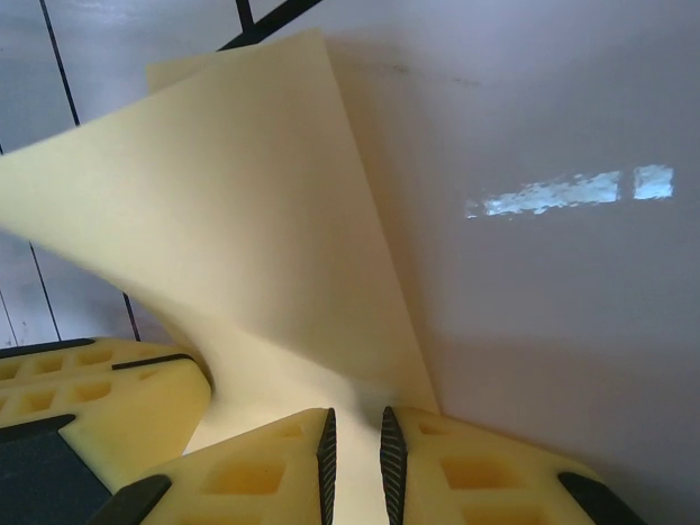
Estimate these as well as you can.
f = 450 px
Of the spot at 176,211 and the spot at 448,234, the shallower in depth is the spot at 448,234.
The estimated distance from the spot at 176,211 to the spot at 358,199 is 5.9 centimetres.
Of the spot at 651,381 and the spot at 358,199, the one in front from the camera's view is the spot at 651,381.
Seen from the camera, of the spot at 336,99 and the spot at 219,313 the further one is the spot at 219,313.
